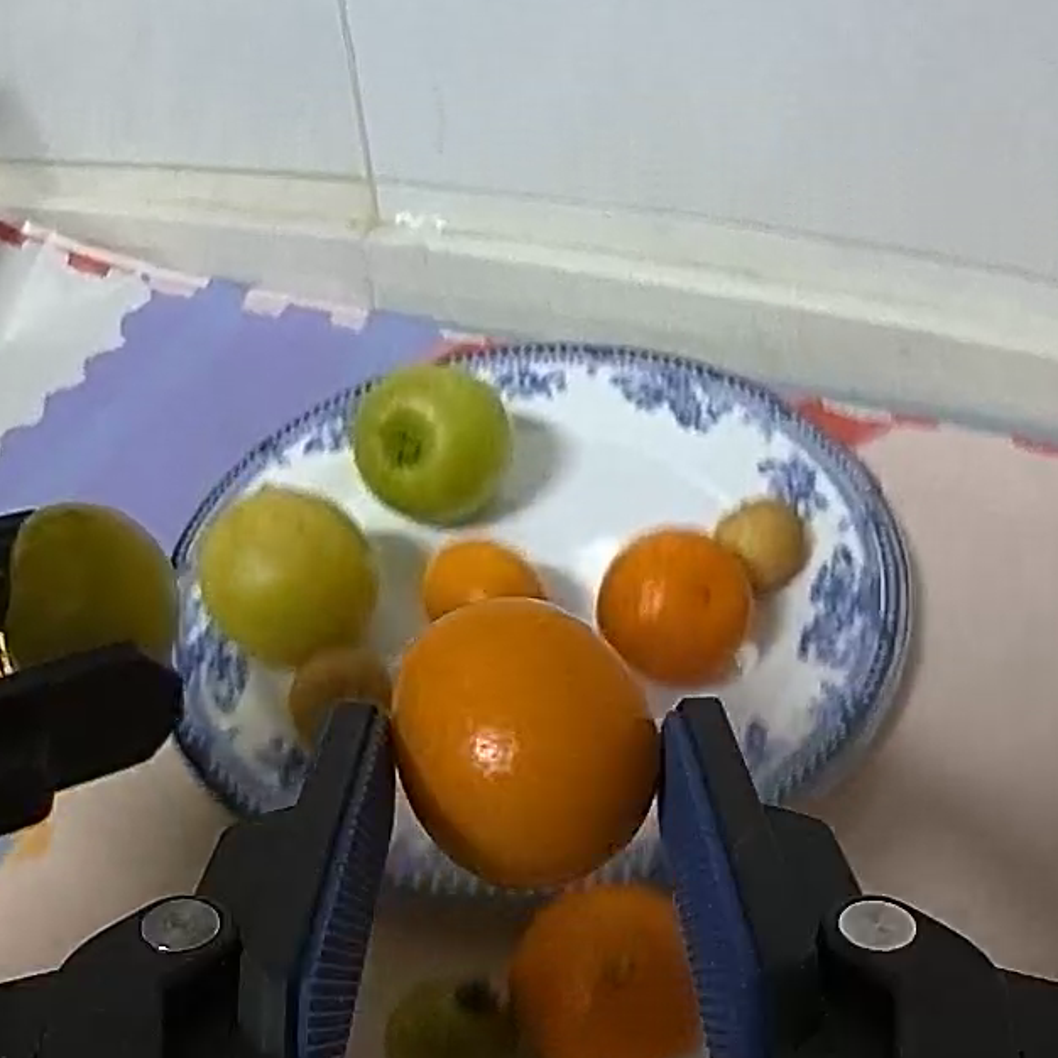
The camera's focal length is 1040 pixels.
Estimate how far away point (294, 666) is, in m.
0.273
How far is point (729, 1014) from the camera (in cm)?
7.6
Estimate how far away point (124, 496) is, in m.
0.361
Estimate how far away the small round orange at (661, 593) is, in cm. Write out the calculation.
Physical size: about 3.9 cm
Endpoints: (616, 561), (738, 648)
Apparent size = sqrt((738 - 616)^2 + (648 - 561)^2) = 150 px
Distance = focal length * physical size / apparent size = 1040 * 3.9 / 150 = 27.0 cm
